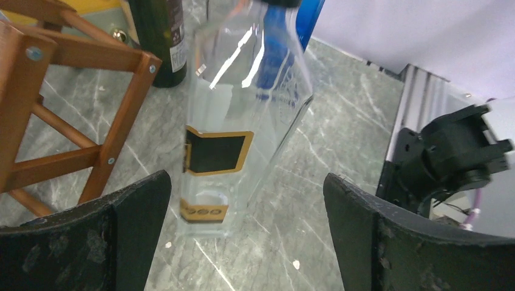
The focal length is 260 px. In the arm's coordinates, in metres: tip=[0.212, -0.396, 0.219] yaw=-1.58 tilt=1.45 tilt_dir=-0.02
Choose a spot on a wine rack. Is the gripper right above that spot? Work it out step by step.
Wine rack: at (18, 109)
Spot straight below the gripper: (225, 249)
Error right in the image ≈ -0.140 m
Error up in the image ≈ 0.038 m
Image right, in the arm's axes = (cos(yaw), sin(yaw)) = (cos(-1.58), sin(-1.58)) = (-0.009, -1.000)
Image up, in the arm's axes = (-sin(yaw), cos(yaw)) = (1.000, -0.009)
Move = error right · image right + error up · image up = -0.140 · (-0.009, -1.000) + 0.038 · (1.000, -0.009) = (0.039, 0.140) m
Goal = tip + move = (0.212, -0.396) + (0.039, 0.140) = (0.251, -0.256) m
Length of the move = √(0.039² + 0.140²) = 0.145 m
Lined up (within 0.02 m)? 0.145 ≥ 0.02, so no
